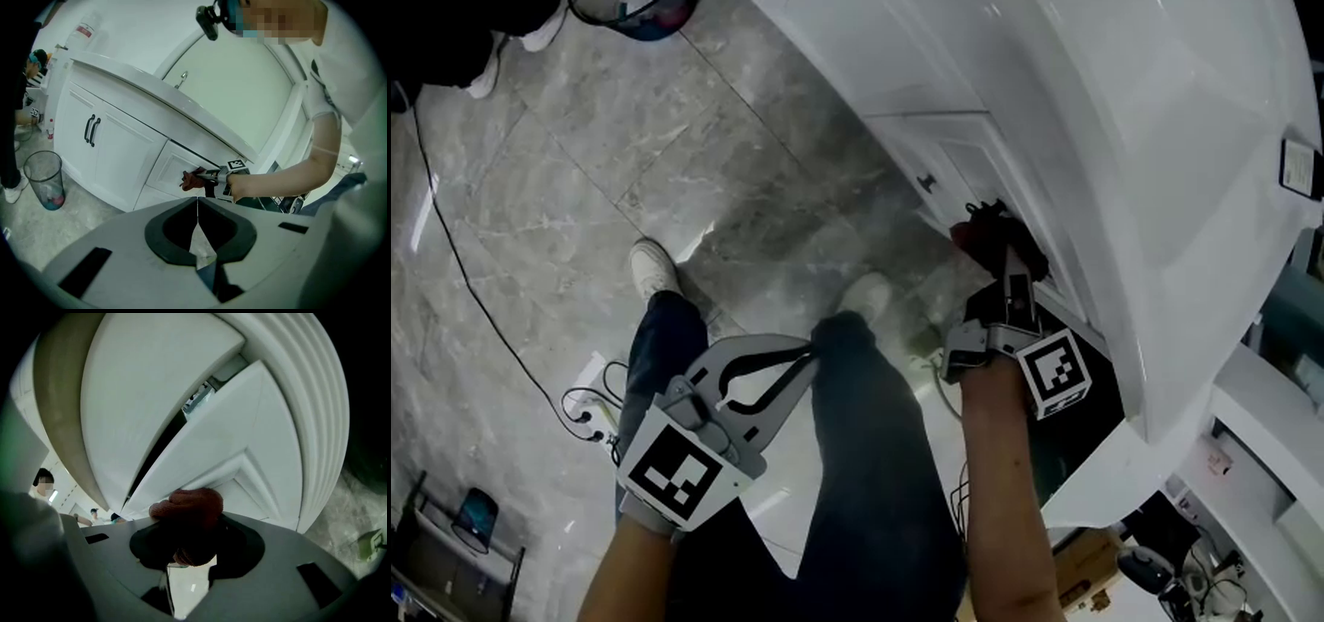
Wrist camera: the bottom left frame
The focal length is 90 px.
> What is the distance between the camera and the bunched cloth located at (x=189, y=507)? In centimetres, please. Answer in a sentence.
Its depth is about 8.4 cm.
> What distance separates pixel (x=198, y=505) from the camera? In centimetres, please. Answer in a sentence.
That's 8.4 cm.
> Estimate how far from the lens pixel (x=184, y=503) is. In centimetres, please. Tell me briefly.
Maybe 8.9 cm.
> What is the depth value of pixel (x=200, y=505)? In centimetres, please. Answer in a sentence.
I'd say 8.5 cm.
